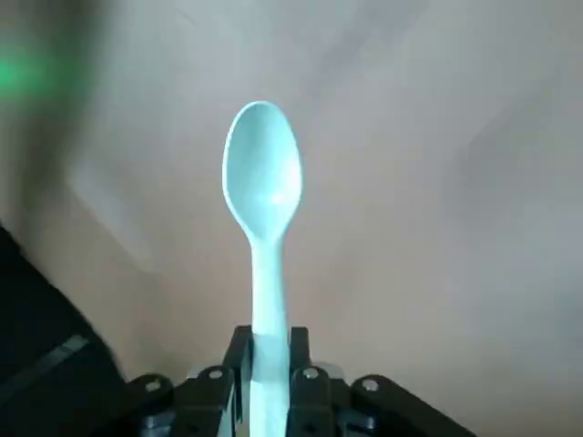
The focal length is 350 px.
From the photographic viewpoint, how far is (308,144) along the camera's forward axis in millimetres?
264

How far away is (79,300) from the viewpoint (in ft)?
2.093

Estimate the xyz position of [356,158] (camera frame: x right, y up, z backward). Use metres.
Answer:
(0.045, 0.043, -0.249)

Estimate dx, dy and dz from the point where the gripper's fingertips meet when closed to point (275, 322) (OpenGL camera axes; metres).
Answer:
(0.002, 0.014, 0.018)

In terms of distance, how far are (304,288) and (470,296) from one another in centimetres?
13.8

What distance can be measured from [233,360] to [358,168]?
0.170 meters

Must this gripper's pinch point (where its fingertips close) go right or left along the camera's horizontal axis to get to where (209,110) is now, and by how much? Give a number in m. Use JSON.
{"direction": "left", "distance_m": 0.063}

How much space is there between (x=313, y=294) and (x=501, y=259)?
15.5 centimetres

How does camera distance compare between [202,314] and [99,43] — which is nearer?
[99,43]

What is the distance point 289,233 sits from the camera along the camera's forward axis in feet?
1.007

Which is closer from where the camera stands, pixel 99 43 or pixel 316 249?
pixel 316 249

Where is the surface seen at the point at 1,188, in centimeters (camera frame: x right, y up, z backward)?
(-52.1, 5.6, -62.6)

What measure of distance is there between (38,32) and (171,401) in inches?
18.13

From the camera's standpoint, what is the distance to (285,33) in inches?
9.41

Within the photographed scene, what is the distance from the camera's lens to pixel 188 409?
0.085 m

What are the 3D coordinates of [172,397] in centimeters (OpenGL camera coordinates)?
(-3.5, -5.2, -10.2)

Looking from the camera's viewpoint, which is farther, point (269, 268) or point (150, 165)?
point (150, 165)

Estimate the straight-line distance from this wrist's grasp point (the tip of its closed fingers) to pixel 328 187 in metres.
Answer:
0.143

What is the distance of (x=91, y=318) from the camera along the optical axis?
63.8 centimetres

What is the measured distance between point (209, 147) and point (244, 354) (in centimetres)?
22.9

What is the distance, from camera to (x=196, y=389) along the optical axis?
101 millimetres

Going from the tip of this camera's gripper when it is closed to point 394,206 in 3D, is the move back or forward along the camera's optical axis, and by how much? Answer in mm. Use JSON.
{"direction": "forward", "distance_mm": 91}

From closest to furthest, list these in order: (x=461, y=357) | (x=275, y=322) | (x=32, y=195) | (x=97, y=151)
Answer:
(x=275, y=322) < (x=461, y=357) < (x=97, y=151) < (x=32, y=195)

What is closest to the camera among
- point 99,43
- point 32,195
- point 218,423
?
point 218,423

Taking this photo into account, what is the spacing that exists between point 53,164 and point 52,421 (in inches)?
16.46

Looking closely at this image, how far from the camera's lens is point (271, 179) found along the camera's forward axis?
151 mm

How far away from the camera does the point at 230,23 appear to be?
25.7cm
